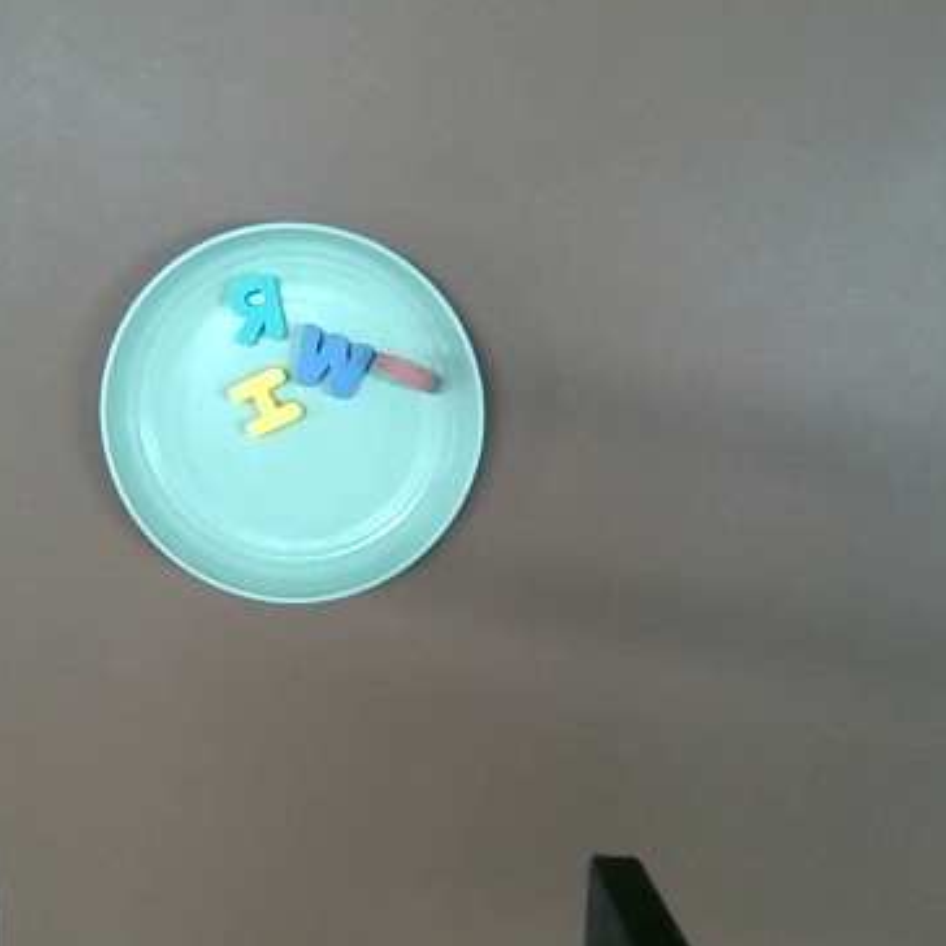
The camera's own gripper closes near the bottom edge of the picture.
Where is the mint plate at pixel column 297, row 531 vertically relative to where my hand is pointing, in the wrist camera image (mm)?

24 mm up

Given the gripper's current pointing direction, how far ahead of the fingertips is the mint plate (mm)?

398 mm

